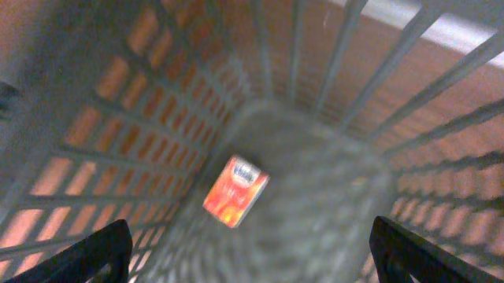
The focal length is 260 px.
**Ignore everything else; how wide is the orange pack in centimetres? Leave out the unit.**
5.3

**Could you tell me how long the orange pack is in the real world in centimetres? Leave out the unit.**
7.9

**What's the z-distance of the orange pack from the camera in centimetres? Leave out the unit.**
31.9

